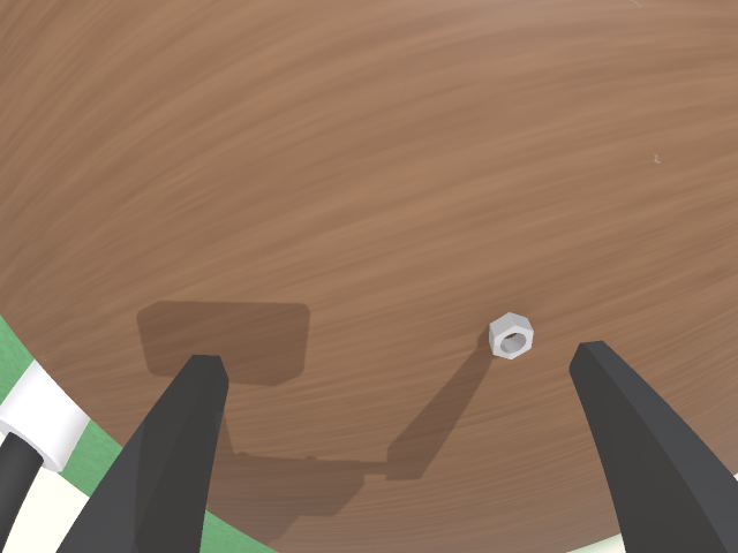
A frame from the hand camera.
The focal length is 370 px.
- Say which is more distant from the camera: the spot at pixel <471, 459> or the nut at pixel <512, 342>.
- The spot at pixel <471, 459>.
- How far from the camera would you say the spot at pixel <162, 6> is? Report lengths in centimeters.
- 7.9 cm.
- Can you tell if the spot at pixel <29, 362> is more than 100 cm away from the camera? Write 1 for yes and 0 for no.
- 1
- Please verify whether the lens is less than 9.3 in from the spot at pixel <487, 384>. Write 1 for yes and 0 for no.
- 1
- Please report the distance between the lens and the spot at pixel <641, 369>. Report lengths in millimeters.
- 158 mm.
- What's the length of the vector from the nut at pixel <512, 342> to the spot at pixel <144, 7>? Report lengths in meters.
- 0.181 m.
